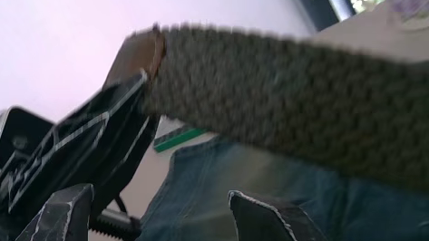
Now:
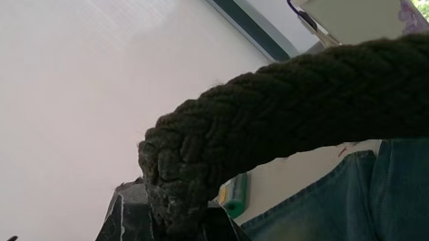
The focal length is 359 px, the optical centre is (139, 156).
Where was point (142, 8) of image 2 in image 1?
out of view
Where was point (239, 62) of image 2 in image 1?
out of view
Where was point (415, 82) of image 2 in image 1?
on the gripper
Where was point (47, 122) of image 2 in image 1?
[37, 0]
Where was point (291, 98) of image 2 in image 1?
on the gripper
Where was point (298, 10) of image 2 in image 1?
out of view
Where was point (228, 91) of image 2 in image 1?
on the gripper
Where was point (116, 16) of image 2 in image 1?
out of view
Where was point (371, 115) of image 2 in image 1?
on the gripper
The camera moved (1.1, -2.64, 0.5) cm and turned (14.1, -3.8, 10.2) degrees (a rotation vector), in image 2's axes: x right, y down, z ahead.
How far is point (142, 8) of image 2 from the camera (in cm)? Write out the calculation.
Same point in image 1: out of view, so can't triangulate
Depth by eye ≈ 78.5 cm
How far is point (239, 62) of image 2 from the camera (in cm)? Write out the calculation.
Same point in image 1: out of view, so can't triangulate
Depth by eye ≈ 75.3 cm
